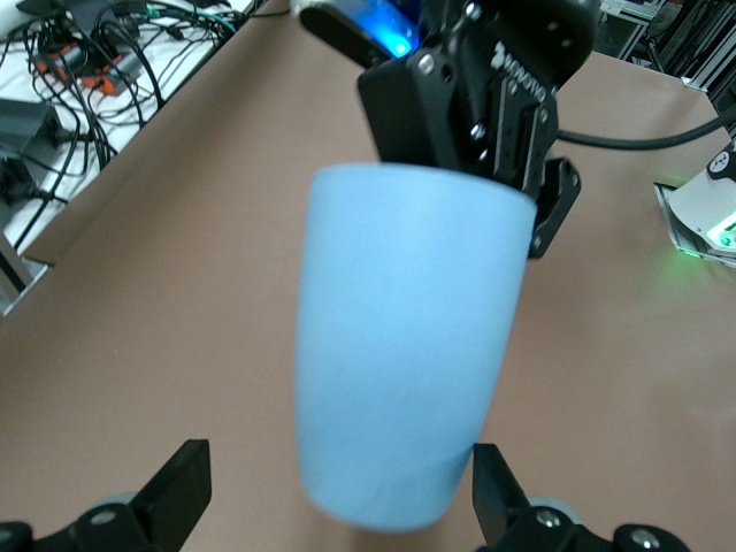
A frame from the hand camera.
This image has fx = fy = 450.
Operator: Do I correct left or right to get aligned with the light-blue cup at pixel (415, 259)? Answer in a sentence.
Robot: With the gripper as reference, the light-blue cup at pixel (415, 259) sits to the right.
